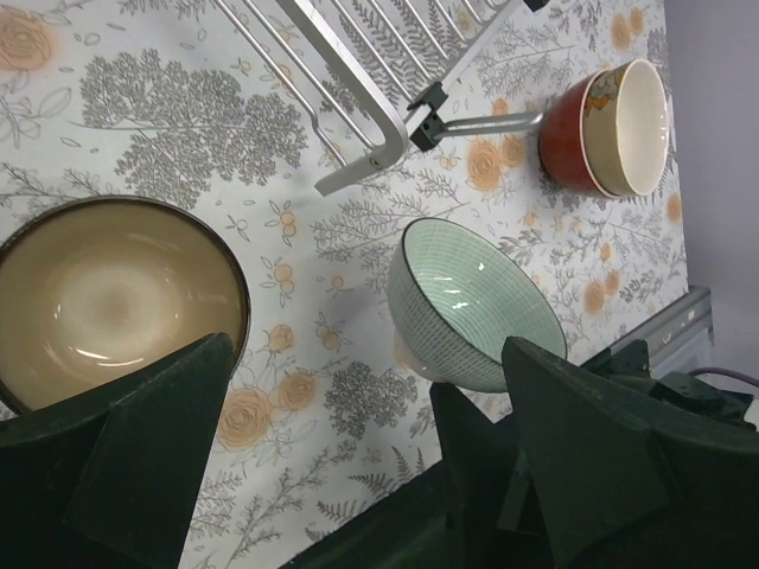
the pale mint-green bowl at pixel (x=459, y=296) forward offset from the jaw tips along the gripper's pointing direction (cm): 10.1
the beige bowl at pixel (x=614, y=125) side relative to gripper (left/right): right
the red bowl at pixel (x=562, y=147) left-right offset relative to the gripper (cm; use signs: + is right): 17.1
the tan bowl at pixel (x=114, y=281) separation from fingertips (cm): 17.0
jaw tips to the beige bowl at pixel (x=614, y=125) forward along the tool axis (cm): 25.1
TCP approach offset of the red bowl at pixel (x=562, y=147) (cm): 27.9
